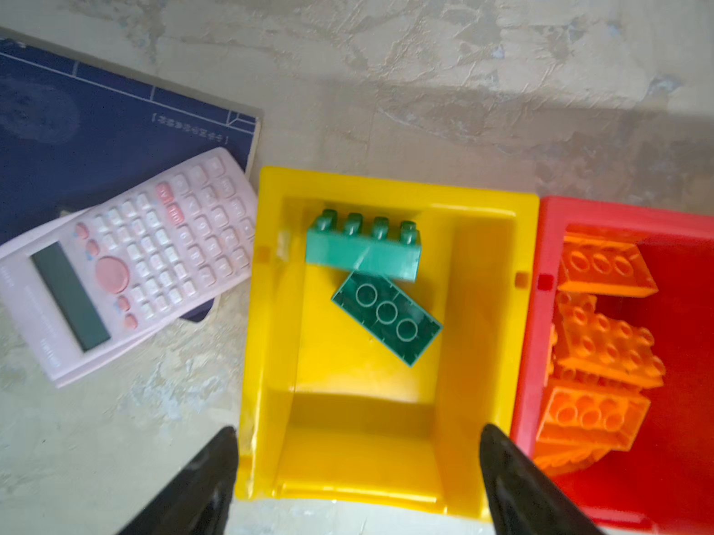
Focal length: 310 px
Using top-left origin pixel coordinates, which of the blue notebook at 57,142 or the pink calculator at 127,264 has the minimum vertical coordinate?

the blue notebook

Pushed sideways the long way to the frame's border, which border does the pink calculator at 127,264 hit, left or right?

right

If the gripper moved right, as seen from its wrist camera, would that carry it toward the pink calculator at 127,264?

no

